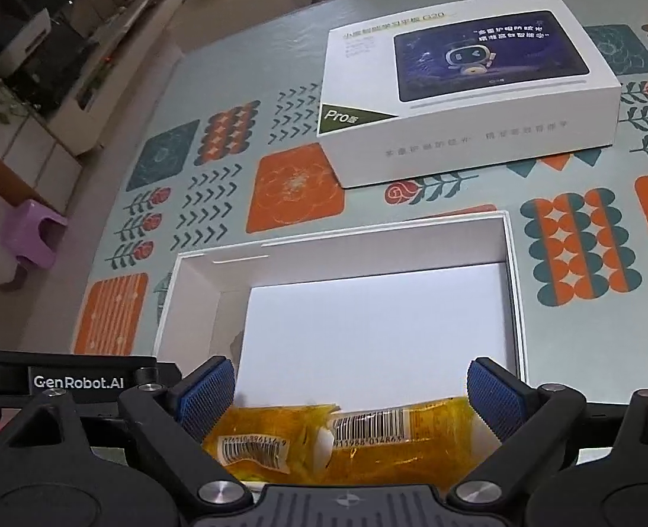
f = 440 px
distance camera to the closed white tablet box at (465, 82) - 311 millimetres.
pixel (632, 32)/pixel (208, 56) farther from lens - Pixel (208, 56).
